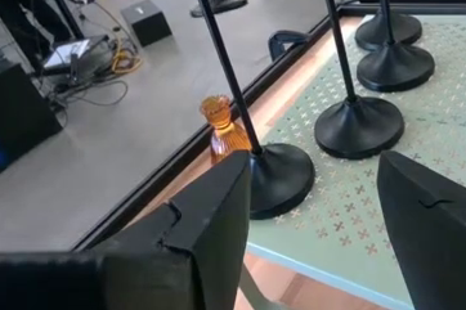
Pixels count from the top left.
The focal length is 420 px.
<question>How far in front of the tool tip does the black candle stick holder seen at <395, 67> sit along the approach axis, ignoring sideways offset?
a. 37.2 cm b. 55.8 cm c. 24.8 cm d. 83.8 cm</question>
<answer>c</answer>
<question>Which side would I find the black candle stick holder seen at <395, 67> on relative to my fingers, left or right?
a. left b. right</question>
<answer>b</answer>
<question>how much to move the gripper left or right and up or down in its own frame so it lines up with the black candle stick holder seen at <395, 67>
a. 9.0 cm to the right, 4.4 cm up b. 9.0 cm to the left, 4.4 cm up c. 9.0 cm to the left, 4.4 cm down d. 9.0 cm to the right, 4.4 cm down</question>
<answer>d</answer>
